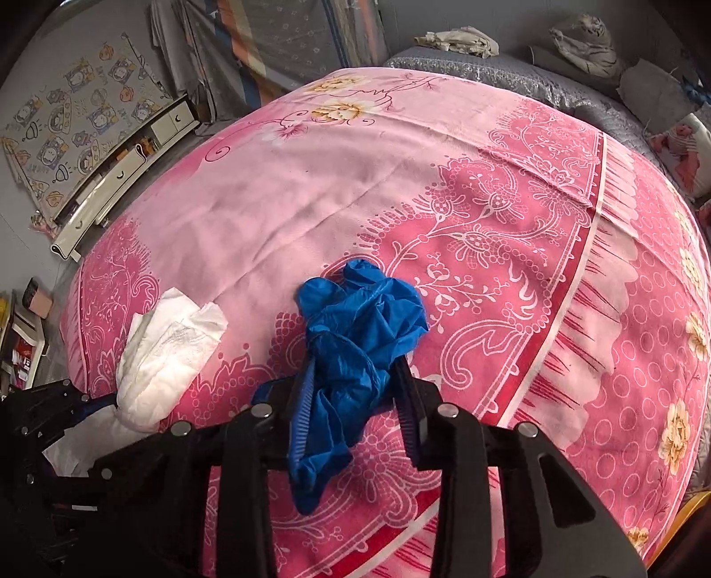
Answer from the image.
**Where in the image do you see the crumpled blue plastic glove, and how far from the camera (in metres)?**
(355, 337), 0.115 meters

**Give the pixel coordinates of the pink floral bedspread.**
(444, 187)

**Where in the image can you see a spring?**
Not in the image.

